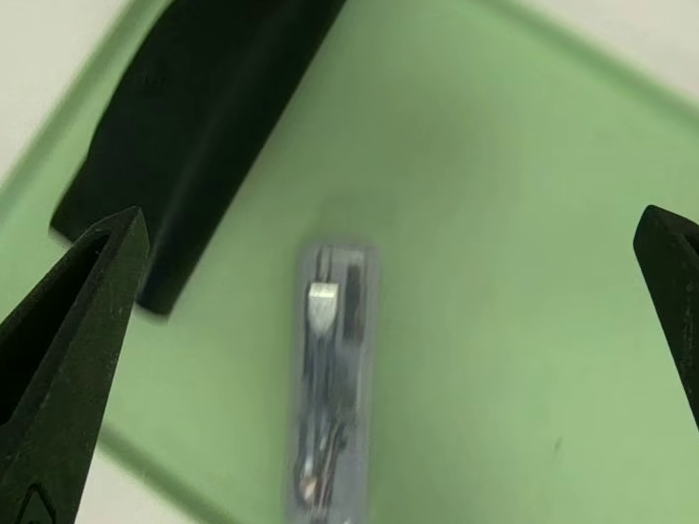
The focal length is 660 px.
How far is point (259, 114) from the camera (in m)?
0.28
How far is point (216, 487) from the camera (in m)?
0.29
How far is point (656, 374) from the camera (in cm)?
28.1
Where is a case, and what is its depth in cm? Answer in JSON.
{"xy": [331, 383], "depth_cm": 28.3}
